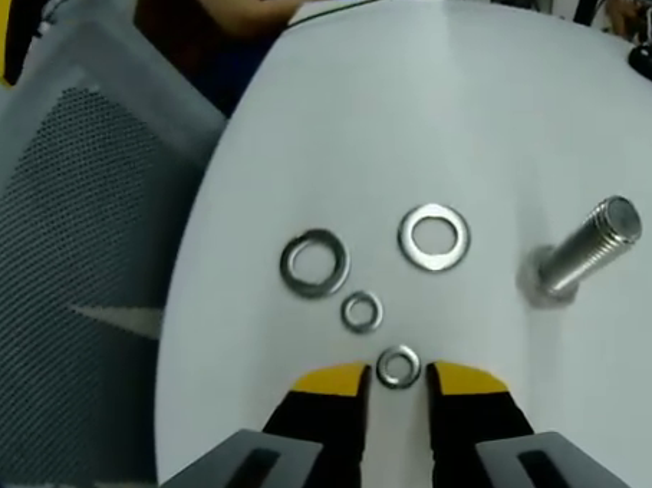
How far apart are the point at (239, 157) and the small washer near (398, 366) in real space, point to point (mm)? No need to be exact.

162 millimeters

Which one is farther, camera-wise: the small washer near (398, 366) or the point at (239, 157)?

the point at (239, 157)

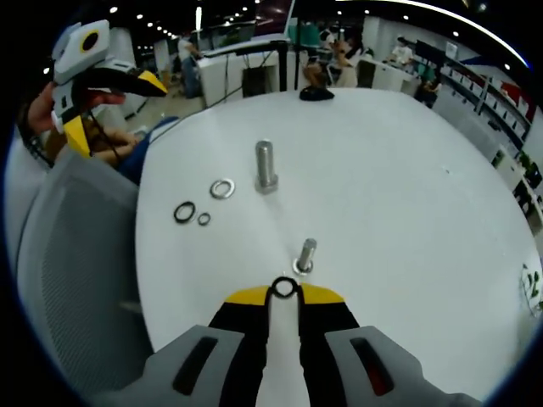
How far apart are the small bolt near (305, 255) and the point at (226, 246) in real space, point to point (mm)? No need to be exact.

94 millimeters

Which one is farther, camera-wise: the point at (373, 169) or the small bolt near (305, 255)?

the point at (373, 169)

